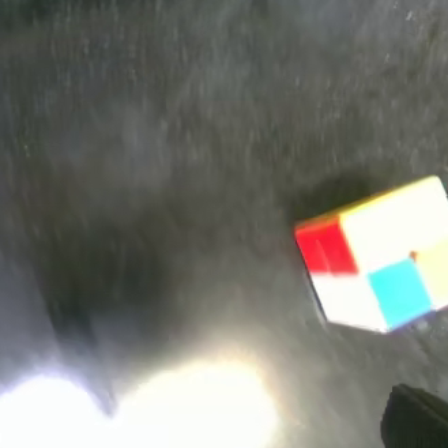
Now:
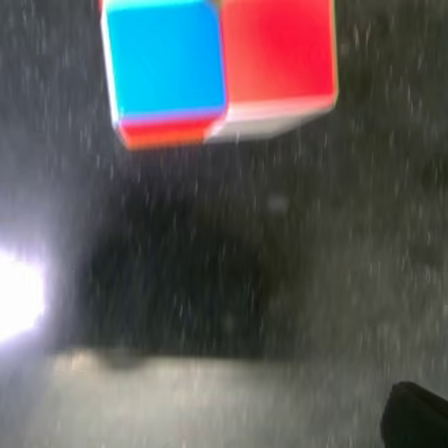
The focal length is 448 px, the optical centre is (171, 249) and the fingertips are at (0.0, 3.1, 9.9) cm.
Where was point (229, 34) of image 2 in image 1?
[423, 272]
